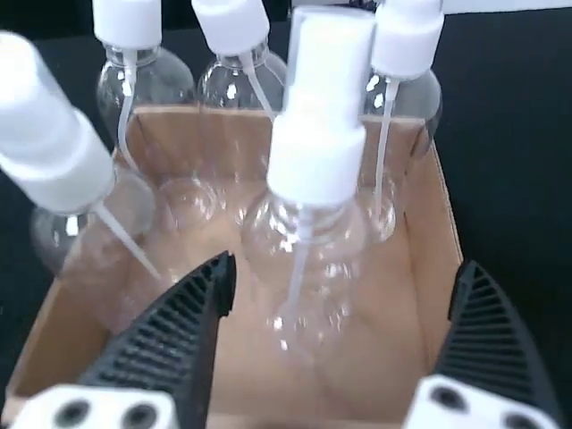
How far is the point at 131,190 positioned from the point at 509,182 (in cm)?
21.4

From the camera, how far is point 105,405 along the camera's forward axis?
0.068 m

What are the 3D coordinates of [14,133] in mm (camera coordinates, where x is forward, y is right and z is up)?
(90, -59, 17)

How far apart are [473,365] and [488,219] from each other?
16.6cm

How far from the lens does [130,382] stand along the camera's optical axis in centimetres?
7.6

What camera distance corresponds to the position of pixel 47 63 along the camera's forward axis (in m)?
0.304

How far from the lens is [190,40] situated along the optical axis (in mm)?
314

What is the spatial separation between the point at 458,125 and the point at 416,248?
0.343 ft

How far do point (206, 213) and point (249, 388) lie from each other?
94 millimetres

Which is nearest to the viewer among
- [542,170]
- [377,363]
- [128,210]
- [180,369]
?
[180,369]

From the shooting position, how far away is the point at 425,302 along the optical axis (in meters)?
0.192

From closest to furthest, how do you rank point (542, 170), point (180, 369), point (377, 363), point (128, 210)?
1. point (180, 369)
2. point (128, 210)
3. point (377, 363)
4. point (542, 170)

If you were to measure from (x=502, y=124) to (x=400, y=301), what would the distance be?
144mm

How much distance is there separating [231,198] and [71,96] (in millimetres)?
148

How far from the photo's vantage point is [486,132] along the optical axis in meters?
0.260

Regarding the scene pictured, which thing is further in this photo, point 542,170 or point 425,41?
point 542,170

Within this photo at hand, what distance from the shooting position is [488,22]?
1.054 ft

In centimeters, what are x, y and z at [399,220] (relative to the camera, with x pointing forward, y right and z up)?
(22.2, 6.5, -0.6)

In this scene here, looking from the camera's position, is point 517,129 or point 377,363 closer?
point 377,363

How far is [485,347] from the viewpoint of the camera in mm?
90

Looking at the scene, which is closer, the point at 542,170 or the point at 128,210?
the point at 128,210

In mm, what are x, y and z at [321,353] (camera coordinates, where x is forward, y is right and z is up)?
(186, 18, -66)

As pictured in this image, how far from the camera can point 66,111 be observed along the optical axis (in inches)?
3.92
